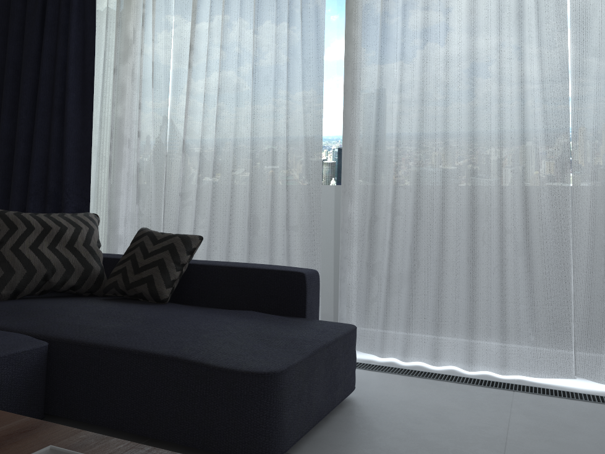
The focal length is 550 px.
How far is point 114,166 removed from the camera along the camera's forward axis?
12.2 feet

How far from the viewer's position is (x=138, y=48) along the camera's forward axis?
12.1 ft

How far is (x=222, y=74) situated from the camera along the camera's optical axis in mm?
3376

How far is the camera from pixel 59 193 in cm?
392

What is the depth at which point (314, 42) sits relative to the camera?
3172 millimetres

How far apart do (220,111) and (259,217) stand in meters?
0.72

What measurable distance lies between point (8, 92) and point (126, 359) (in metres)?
3.11

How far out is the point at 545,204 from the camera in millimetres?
2662

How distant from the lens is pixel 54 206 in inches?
154

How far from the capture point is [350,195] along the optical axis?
3029 millimetres

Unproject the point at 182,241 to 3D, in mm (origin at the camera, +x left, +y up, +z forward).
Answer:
(590, -70, 2701)

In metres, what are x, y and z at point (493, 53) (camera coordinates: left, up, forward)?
(-0.99, 0.89, 2.75)

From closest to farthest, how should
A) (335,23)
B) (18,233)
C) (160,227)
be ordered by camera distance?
1. (18,233)
2. (335,23)
3. (160,227)

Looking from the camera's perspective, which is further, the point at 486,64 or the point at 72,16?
the point at 72,16

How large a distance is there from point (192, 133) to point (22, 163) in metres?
1.44

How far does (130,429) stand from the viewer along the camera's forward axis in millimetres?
1823

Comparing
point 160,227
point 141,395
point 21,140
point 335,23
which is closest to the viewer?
point 141,395

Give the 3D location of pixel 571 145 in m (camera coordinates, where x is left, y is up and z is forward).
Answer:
(-1.39, 0.42, 2.79)

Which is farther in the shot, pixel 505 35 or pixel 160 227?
pixel 160 227

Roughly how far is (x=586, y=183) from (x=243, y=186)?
1.90 m

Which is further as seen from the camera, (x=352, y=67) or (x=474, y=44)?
(x=352, y=67)

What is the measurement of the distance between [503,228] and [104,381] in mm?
1917

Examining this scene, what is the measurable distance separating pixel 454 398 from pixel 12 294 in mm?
2049
